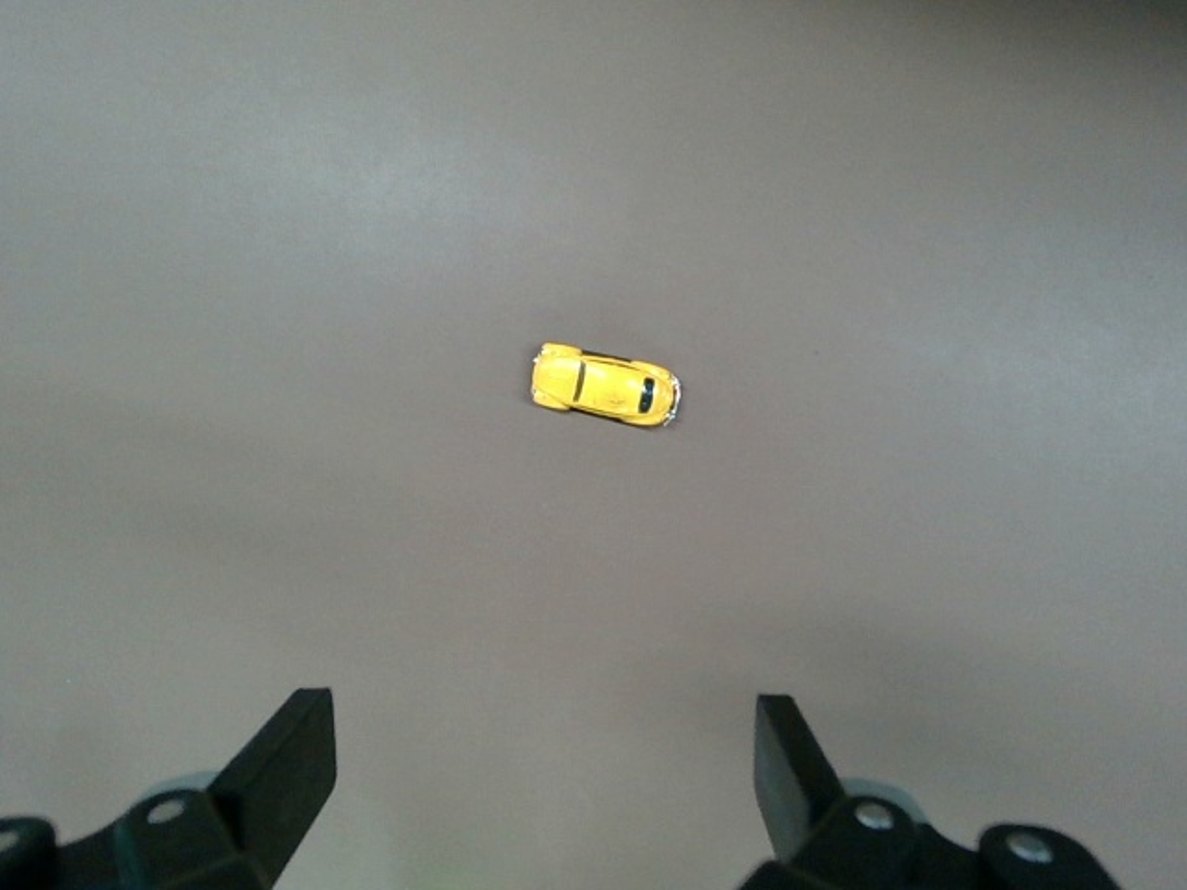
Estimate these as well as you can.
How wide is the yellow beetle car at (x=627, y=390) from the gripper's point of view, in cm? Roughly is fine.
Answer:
~4 centimeters.
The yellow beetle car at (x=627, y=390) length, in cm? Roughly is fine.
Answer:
~11 centimeters.
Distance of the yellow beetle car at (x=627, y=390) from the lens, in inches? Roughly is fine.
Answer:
~20 inches.
